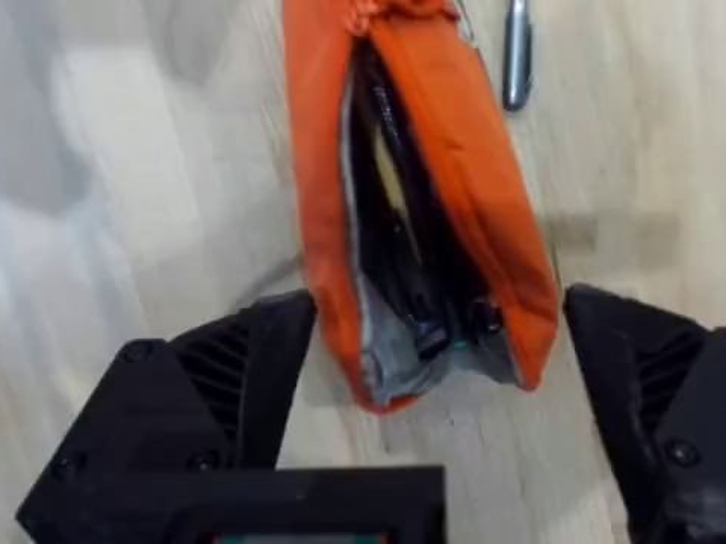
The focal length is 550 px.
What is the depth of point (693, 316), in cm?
30.3
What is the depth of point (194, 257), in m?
0.302
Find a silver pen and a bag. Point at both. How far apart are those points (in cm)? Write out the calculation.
Silver pen: pixel (518, 38), depth ≈ 27.6 cm
Bag: pixel (431, 280), depth ≈ 26.6 cm
Difference across the image ≈ 12.8 cm
Depth difference = 27.6 - 26.6 = 1.0 cm
Distance = sqrt(difference across the image^2 + depth difference^2) = sqrt(12.8^2 + 1.0^2) = 12.8 cm
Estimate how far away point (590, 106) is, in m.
0.290
